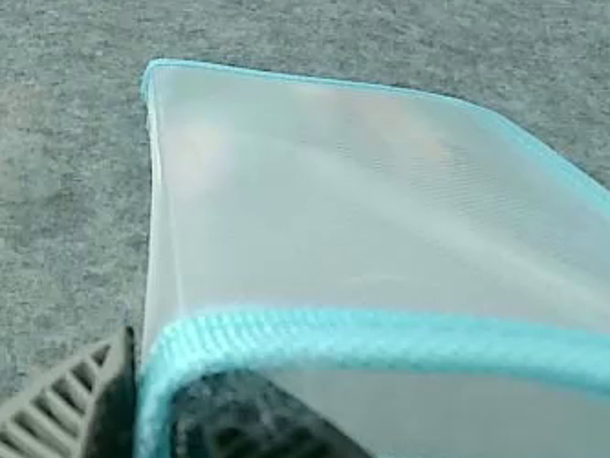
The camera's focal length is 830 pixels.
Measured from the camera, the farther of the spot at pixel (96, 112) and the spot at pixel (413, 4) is the spot at pixel (413, 4).
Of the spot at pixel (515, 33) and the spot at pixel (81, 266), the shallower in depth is the spot at pixel (81, 266).
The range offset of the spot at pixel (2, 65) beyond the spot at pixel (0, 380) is 9.9 cm.
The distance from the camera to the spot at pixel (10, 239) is 27.6 cm.
